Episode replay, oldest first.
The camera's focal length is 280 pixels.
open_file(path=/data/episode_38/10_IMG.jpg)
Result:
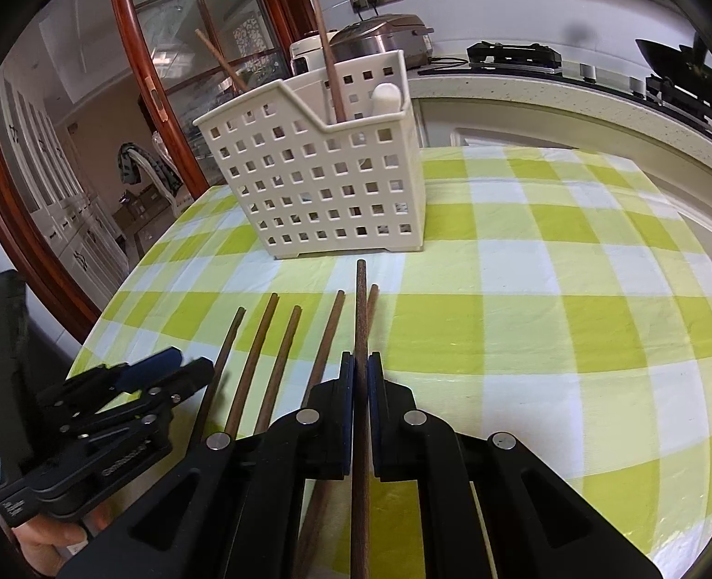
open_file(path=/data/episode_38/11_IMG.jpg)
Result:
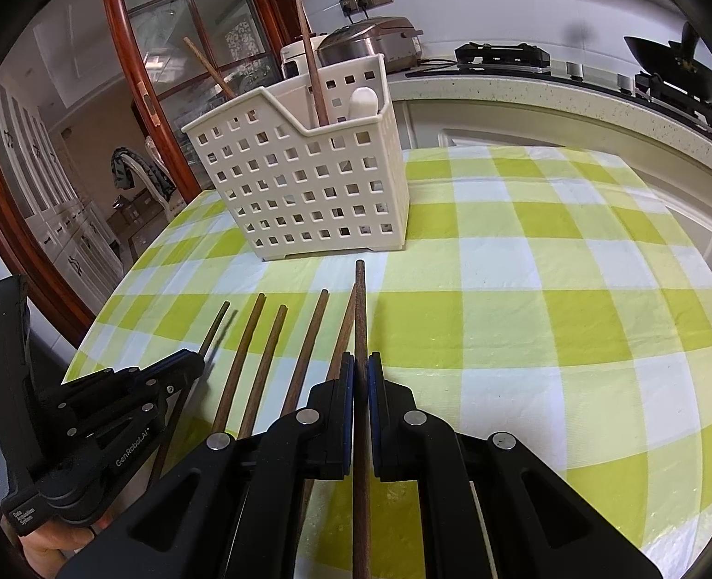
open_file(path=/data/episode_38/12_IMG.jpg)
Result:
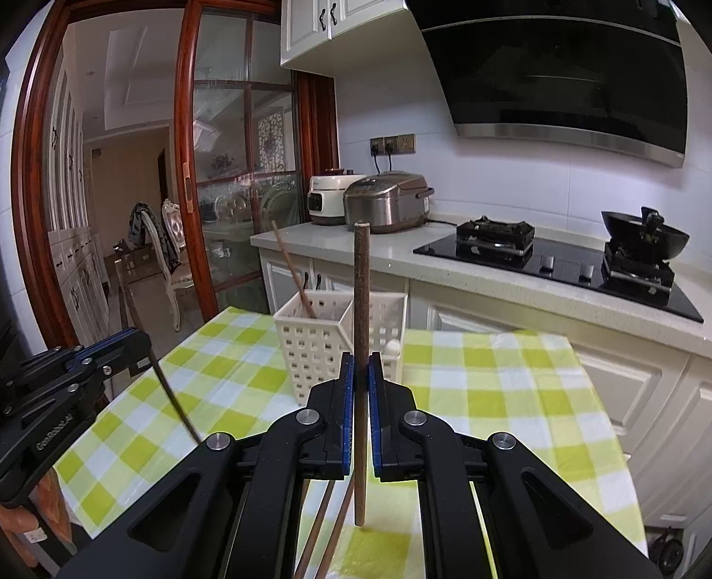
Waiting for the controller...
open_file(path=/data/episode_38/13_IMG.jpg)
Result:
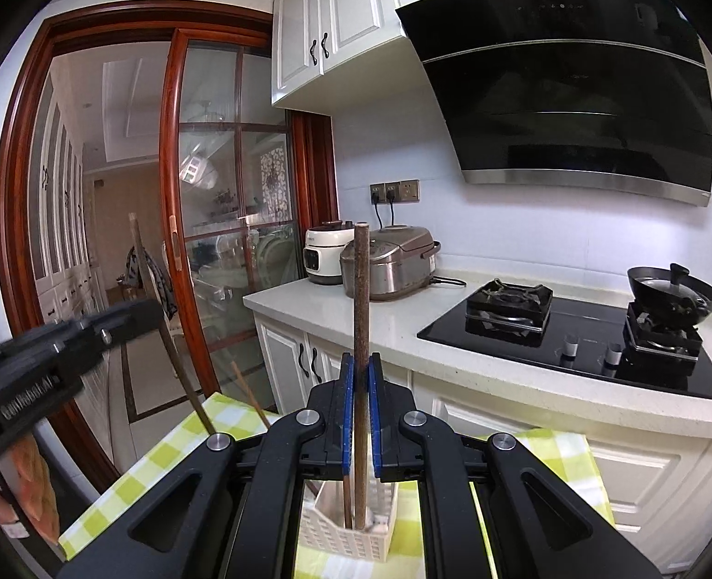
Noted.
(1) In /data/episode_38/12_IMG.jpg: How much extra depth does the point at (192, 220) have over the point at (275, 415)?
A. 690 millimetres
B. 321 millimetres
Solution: A
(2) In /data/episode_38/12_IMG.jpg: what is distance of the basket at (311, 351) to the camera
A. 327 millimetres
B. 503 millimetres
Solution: A
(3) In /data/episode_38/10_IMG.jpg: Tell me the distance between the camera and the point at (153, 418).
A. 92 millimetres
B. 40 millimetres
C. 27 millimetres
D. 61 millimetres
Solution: A
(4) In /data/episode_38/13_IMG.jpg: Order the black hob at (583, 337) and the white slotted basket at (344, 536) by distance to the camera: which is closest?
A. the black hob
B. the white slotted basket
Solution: B
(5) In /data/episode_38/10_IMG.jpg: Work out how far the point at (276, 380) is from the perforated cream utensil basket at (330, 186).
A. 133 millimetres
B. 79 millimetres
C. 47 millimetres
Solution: A
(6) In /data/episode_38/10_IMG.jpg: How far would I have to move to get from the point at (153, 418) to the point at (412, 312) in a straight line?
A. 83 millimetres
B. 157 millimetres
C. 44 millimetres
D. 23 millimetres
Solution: B
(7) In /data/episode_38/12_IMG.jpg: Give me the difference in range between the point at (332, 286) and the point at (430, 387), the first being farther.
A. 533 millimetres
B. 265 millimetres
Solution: A
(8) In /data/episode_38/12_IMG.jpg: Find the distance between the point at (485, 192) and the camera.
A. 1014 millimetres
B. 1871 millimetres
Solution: A
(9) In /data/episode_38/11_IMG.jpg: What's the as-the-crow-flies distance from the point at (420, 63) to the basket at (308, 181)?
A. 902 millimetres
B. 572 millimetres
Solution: A
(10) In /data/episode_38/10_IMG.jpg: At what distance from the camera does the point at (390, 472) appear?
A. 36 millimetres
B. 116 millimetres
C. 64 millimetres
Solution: C
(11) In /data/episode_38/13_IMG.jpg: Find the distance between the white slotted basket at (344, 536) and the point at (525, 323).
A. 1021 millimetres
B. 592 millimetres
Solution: B
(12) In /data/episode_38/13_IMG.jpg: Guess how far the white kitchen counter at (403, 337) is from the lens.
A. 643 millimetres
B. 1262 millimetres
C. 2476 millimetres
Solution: A
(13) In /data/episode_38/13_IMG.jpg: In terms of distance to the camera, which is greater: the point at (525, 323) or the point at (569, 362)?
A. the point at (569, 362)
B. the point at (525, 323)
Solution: B
